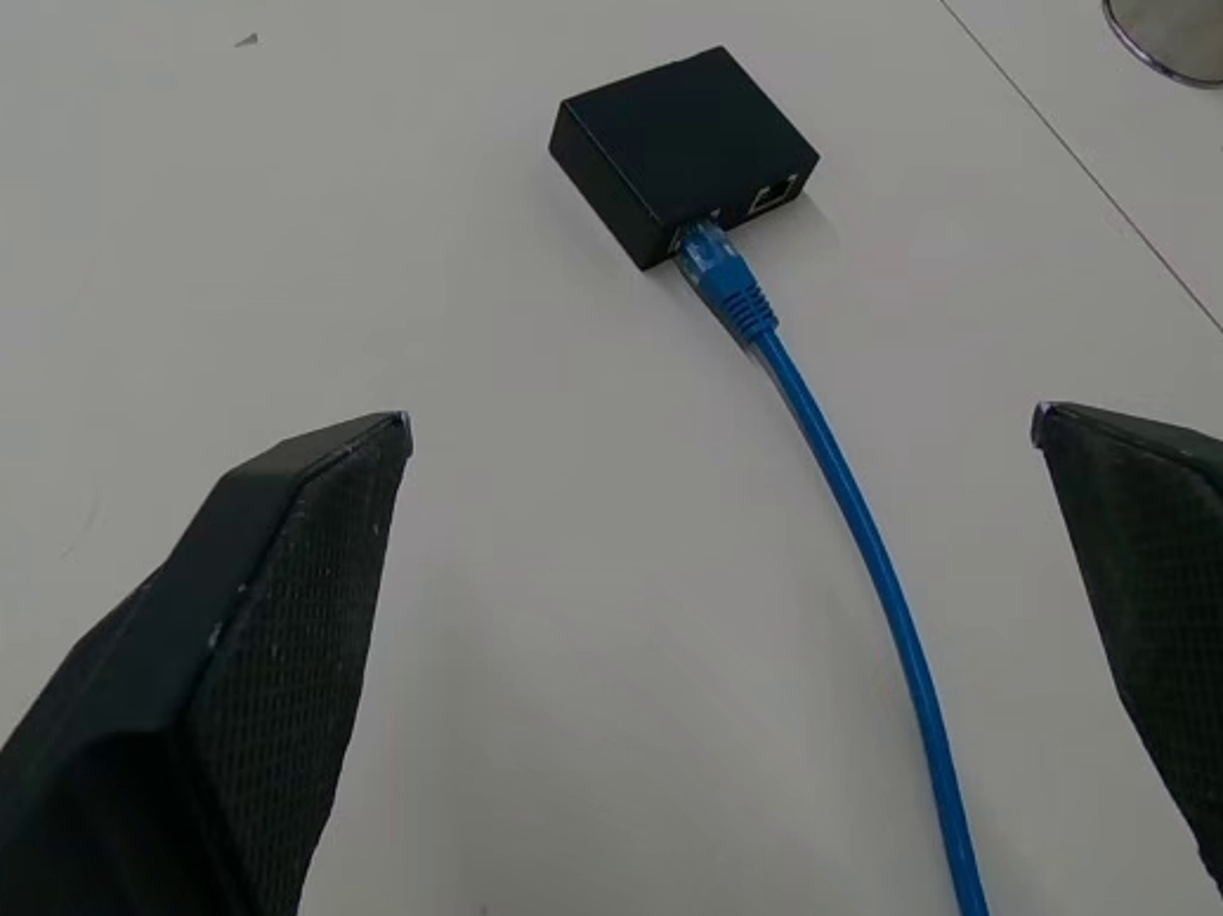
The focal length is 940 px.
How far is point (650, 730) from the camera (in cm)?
16.6
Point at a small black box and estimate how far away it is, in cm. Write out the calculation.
Pixel: (674, 147)
Edge pixels: (584, 195), (772, 106)
Span in pixels = √((772 - 584)² + (195 - 106)²) = 208 px
Actual span ≈ 5.3 cm
Distance = focal length × actual span / span in pixels = 940 × 5.3 / 208 = 24.0 cm
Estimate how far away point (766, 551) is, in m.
0.196
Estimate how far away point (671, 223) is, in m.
0.212
